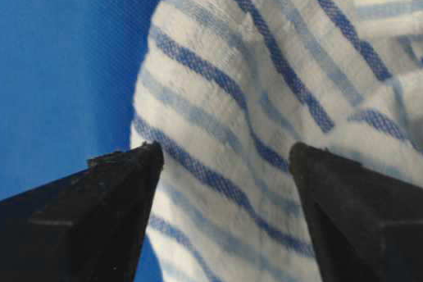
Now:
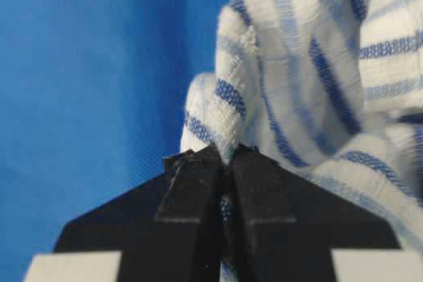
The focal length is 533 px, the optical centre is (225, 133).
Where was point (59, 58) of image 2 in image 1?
out of view
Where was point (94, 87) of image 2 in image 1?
[63, 28]
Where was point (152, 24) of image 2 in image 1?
out of view
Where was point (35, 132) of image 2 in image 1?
[0, 78]
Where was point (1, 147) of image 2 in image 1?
out of view
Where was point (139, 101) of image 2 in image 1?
[112, 43]
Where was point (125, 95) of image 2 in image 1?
[97, 36]
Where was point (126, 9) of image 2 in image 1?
out of view
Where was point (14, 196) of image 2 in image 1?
out of view
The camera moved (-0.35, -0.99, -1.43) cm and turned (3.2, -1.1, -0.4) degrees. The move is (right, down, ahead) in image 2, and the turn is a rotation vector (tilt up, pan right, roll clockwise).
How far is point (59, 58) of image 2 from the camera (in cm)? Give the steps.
Match in image 1: out of view, so can't triangulate
Estimated depth ≈ 21.7 cm
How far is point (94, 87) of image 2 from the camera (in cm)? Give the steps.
Match in image 1: (63, 28)
Lens distortion: small
Without the rotation = (63, 28) rotated by (-3.2, 1.1, 0.4) degrees = (76, 58)
Parallax in y = 58 - 87 = -29 px
Pixels from centre = 58 - 133 = -75 px
Depth = (focal length · move down - pixels from centre · move ahead) / parallax = (533 · (-0.99) - (-75) · (-1.43)) / (-29) = (-527.67 - 107.25) / (-29) = -634.92 / (-29) = 21.9 cm
